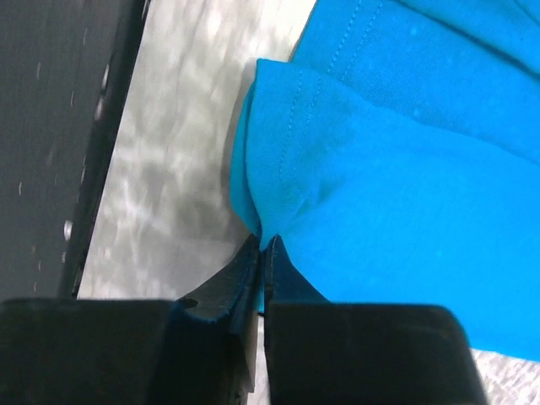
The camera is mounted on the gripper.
> Measure the sideways offset of the cloth at (386, 151) from the jaws.
(A) 5.1 centimetres left
(B) 5.1 centimetres right
(B)
> How much more must the gripper move forward for its fingers to be level with the cloth at (386, 151)?
(A) 0.7 centimetres
(B) 2.3 centimetres
(C) 1.2 centimetres
(D) 0.3 centimetres
(B)
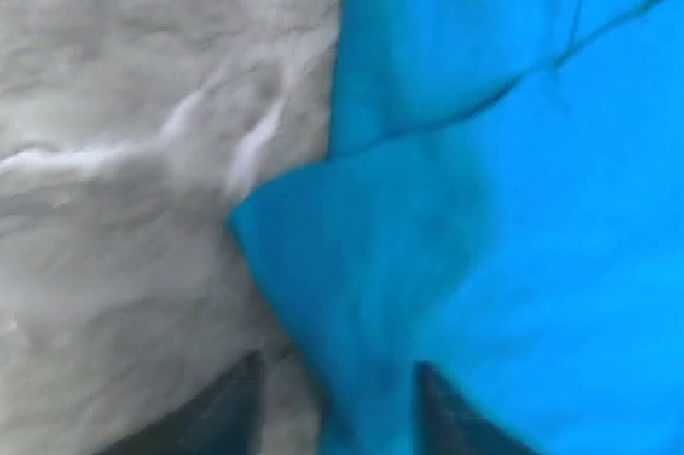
> Measure the sideways offset of the cloth at (609, 195) from the jaws.
(A) 7.0 centimetres left
(B) 7.0 centimetres right
(B)
> How much more must the gripper move forward for its fingers to be level with the cloth at (609, 195)?
(A) 5.0 centimetres
(B) 34.7 centimetres
(C) 18.2 centimetres
(D) 9.5 centimetres
(A)
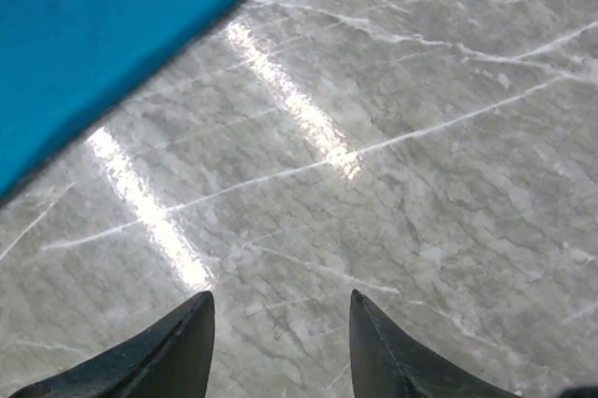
> Measure the sideways offset of the teal cloth at (16, 41) from the jaws.
(A) 18.3 centimetres right
(B) 18.3 centimetres left
(B)
> How much more must the gripper move forward for its fingers to be level with the teal cloth at (16, 41)?
(A) 22.9 centimetres
(B) 12.0 centimetres
(C) 43.5 centimetres
(A)
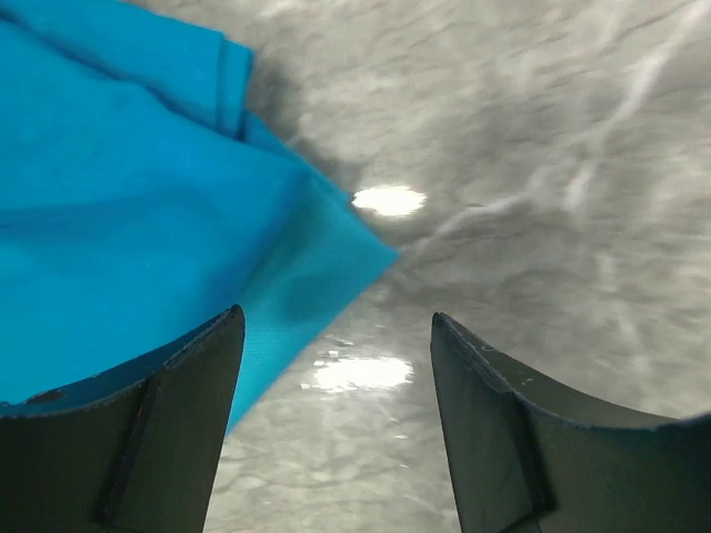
> Measure the sideways offset of the teal cloth at (157, 210) from the jaws.
(A) 6.8 centimetres left
(B) 6.8 centimetres right
(A)
> How much more must the gripper move forward for its fingers to be level with the teal cloth at (157, 210)?
(A) 3.8 centimetres
(B) 6.0 centimetres
(C) 1.5 centimetres
(D) 2.4 centimetres
(A)
